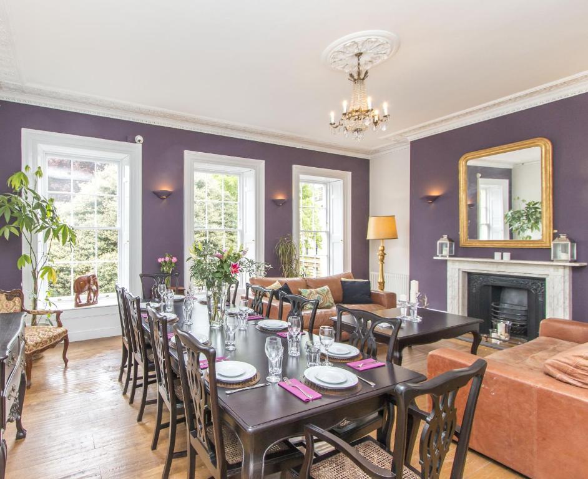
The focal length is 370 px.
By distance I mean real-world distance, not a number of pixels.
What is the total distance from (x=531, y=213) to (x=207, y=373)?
444 centimetres

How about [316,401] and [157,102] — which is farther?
[157,102]

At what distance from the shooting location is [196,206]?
5645mm

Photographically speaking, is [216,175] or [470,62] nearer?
[470,62]

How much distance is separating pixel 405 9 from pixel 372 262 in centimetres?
498

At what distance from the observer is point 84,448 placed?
92.4 inches

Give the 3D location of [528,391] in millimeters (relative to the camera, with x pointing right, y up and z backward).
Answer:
(1259, -816, -1963)

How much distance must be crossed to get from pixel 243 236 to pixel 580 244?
4520 millimetres

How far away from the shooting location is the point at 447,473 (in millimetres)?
2119

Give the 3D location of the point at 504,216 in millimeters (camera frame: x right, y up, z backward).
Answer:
(2755, 299, -4793)

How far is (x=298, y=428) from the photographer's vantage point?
1423 millimetres

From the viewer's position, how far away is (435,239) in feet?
18.7

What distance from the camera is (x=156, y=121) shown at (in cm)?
512

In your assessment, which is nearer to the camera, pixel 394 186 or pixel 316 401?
pixel 316 401

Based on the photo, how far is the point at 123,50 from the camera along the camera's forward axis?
3.36 meters

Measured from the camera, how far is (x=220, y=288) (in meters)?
2.68

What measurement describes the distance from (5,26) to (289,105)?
2.93 meters

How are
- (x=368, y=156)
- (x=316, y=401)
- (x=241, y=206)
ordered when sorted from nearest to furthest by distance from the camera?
(x=316, y=401) → (x=241, y=206) → (x=368, y=156)

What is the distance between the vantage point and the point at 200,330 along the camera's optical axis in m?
2.58

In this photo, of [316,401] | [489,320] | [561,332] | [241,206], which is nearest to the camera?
[316,401]

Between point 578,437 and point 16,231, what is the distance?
4.90 metres

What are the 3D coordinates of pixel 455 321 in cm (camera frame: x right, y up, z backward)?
(154, -79, -350)

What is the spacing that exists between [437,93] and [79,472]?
4.87m
